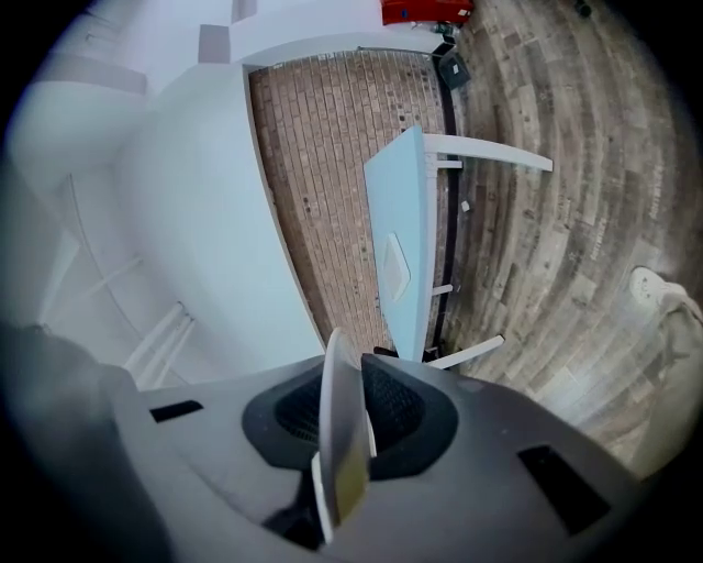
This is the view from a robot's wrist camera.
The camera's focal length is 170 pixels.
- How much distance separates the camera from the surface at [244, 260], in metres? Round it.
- 1.17 metres
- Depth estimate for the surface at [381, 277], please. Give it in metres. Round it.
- 1.28 metres
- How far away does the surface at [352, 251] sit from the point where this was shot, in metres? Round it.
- 1.37 metres
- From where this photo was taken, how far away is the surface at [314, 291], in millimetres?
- 1531 millimetres
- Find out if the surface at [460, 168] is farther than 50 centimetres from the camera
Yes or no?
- yes
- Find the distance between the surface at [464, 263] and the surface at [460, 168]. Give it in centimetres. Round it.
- 80 centimetres
